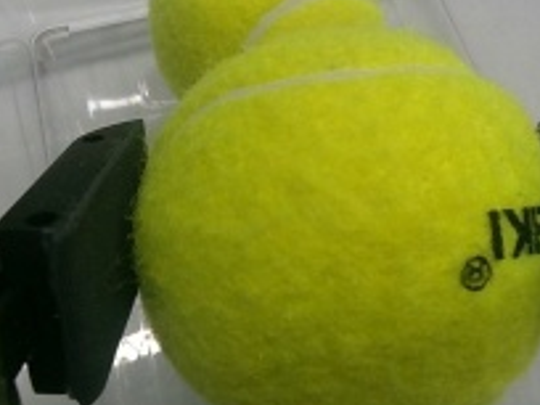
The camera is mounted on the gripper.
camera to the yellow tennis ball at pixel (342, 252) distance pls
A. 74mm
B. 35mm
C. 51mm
A
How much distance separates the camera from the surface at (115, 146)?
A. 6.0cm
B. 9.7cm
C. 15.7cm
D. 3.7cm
B
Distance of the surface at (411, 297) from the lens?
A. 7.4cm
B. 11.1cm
A
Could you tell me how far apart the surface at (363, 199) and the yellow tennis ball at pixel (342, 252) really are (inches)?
0.3in.
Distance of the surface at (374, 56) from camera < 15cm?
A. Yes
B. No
A
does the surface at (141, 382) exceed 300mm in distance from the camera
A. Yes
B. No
B
